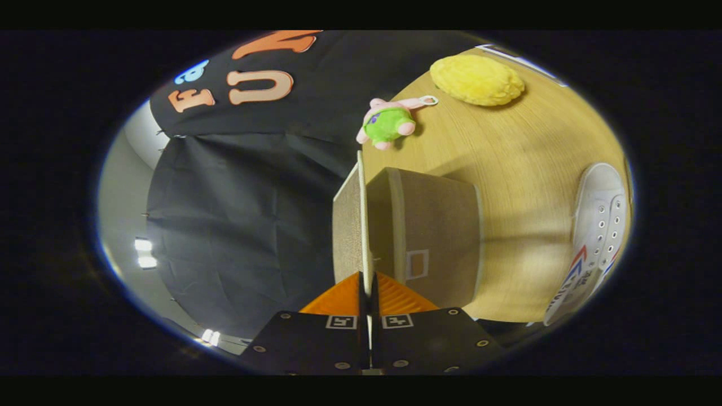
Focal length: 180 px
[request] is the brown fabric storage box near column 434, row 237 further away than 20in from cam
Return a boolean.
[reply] False
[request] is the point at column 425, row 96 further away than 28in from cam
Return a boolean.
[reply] False
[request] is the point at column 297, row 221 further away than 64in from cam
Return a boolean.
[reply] False
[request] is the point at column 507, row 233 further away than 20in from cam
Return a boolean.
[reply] False
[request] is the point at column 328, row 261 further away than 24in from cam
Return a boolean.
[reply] True
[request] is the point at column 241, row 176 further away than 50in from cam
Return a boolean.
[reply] False
